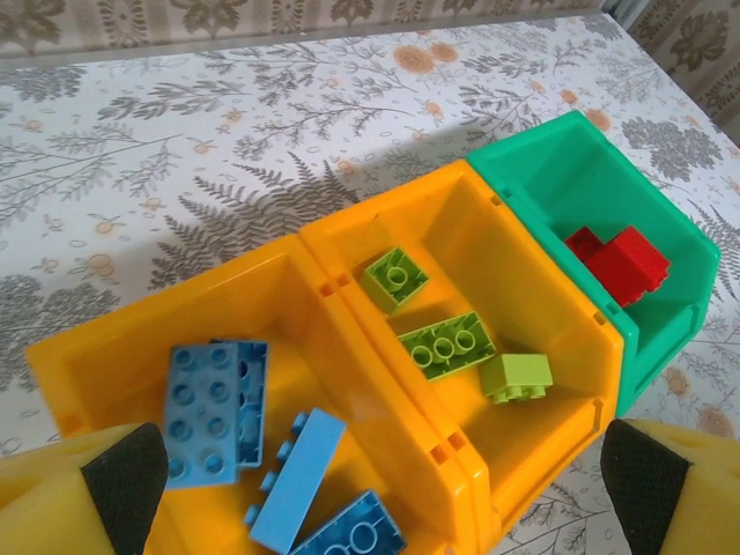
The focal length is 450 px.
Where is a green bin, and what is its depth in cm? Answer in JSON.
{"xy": [555, 162], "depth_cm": 35.0}
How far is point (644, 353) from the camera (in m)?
0.284
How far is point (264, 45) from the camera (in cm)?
39.8
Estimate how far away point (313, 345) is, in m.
0.240
